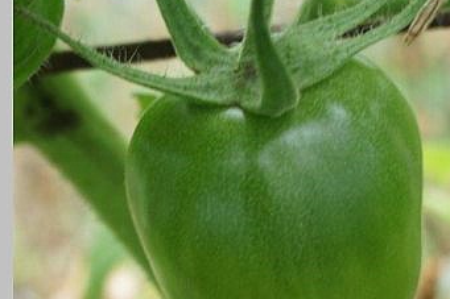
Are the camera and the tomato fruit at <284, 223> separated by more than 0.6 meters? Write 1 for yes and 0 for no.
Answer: 0
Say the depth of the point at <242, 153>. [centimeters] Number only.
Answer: 28.6
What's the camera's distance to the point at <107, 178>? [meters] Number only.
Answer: 0.366
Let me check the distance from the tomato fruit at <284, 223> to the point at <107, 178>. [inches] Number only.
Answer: 3.7
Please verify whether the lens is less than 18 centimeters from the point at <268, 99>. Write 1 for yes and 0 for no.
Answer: 0
